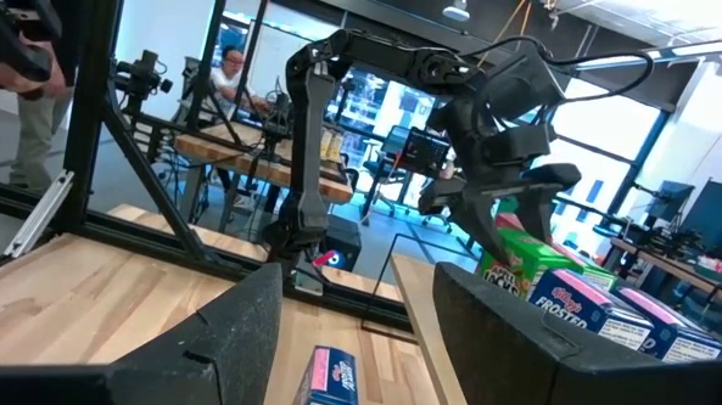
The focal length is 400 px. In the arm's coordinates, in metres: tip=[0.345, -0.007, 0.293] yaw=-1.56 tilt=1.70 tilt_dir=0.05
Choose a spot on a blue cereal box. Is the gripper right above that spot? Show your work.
Blue cereal box: at (566, 296)
Going straight down, the gripper lands: below the picture
Gap right in the picture: about 0.199 m
Gap up in the picture: about 0.189 m
Picture right, in the arm's axes = (cos(yaw), sin(yaw)) = (cos(-1.56), sin(-1.56)) = (0.011, -1.000)
Picture up, in the arm's axes = (-sin(yaw), cos(yaw)) = (1.000, 0.011)
Move = gap right * picture right + gap up * picture up = 0.199 * (0.011, -1.000) + 0.189 * (1.000, 0.011) = (0.191, -0.197) m
Goal = tip + move = (0.345, -0.007) + (0.191, -0.197) = (0.536, -0.204) m
Distance to move = sqrt(0.191^2 + (-0.197)^2) = 0.274 m
Lined up (within 0.02 m)? 0.274 >= 0.02, so no
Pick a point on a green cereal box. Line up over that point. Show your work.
Green cereal box: at (533, 256)
Going straight down, the gripper lands: below the picture
Gap right in the picture: about 0.210 m
Gap up in the picture: about 0.270 m
Picture right, in the arm's axes = (cos(yaw), sin(yaw)) = (cos(-1.56), sin(-1.56)) = (0.011, -1.000)
Picture up, in the arm's axes = (-sin(yaw), cos(yaw)) = (1.000, 0.011)
Move = gap right * picture right + gap up * picture up = 0.210 * (0.011, -1.000) + 0.270 * (1.000, 0.011) = (0.272, -0.207) m
Goal = tip + move = (0.345, -0.007) + (0.272, -0.207) = (0.617, -0.214) m
Distance to move = sqrt(0.272^2 + (-0.207)^2) = 0.342 m
Lined up before moving (within 0.02 m)? 0.342 >= 0.02, so no
